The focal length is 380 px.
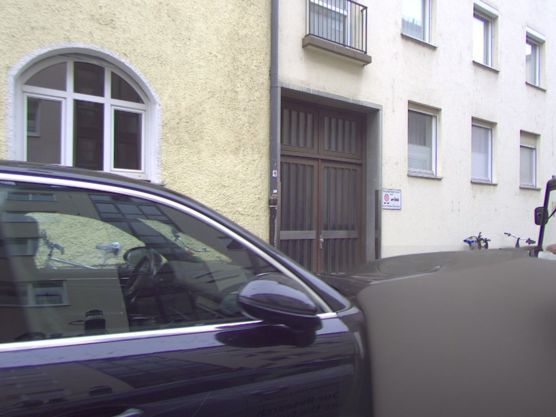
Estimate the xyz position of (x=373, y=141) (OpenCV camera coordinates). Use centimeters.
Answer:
(191, -130, 791)

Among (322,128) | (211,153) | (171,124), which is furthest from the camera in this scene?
(322,128)

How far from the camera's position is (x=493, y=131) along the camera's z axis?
415 inches

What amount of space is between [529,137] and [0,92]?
1299cm

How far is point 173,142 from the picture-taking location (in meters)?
5.38

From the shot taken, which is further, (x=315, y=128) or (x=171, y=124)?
(x=315, y=128)

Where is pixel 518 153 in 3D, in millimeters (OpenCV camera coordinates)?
(6863, -1518, 11586)

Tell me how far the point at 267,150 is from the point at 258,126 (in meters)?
0.39

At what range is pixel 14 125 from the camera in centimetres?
443

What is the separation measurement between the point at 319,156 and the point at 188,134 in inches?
113

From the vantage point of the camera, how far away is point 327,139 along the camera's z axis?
303 inches

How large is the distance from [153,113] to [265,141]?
1.81m

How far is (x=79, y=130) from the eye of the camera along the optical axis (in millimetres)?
9942

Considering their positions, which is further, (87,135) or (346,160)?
(87,135)

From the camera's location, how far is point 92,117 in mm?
10062

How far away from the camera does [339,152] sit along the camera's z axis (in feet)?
25.7

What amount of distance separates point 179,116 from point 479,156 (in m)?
8.34

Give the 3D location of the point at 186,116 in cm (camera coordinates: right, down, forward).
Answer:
(-133, -127, 550)

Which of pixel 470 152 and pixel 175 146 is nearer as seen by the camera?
pixel 175 146

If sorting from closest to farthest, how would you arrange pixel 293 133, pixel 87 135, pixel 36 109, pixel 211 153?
pixel 211 153
pixel 293 133
pixel 36 109
pixel 87 135

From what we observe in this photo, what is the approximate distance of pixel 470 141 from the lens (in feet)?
33.5

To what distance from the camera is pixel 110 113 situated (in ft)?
16.7

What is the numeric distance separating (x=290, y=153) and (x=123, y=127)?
5.91 meters
